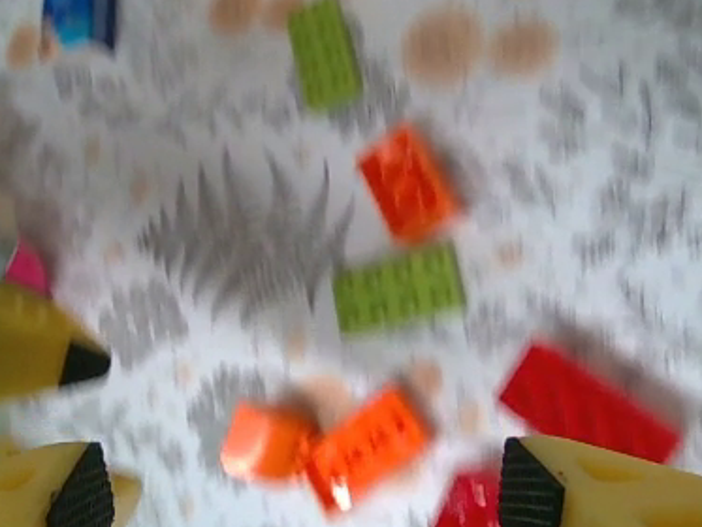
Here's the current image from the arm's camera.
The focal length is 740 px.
- point column 471, row 503 depth: 31.0 centimeters
- straight-line distance point column 428, row 328 to point column 584, row 281: 7.4 centimeters
- distance camera to point column 571, row 480: 8.0 centimeters
- measured depth of point column 584, row 281: 31.9 centimeters
- Euclidean point column 571, row 480–point column 471, row 503: 24.2 centimeters
